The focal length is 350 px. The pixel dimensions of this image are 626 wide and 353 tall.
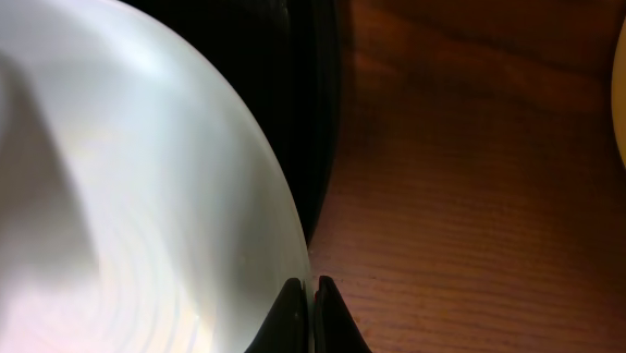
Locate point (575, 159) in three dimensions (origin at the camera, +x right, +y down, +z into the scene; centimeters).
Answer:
(11.8, -0.8, 16.0)

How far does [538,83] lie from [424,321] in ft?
0.38

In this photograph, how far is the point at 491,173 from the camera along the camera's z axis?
0.516ft

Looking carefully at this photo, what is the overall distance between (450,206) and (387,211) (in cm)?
2.8

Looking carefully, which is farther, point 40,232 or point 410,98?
point 410,98

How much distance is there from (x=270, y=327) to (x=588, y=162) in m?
0.16

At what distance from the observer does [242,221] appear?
116mm

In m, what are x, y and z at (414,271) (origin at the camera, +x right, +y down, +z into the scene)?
(0.045, 0.043, 0.158)

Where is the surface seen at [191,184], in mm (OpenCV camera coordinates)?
(-41, 3, 118)

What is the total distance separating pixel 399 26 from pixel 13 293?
0.18m

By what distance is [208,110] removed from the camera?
0.373 ft

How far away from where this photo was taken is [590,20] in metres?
0.16

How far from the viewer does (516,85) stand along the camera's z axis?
0.15m

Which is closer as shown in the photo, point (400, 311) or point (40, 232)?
point (40, 232)

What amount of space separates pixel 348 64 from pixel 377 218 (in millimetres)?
67

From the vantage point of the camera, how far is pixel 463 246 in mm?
159

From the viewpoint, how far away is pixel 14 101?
11.8 centimetres

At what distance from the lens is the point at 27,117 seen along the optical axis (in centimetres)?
11.9

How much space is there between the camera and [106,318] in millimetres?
125

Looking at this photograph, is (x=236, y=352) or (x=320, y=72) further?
(x=320, y=72)

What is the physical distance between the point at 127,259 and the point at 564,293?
18.8 cm
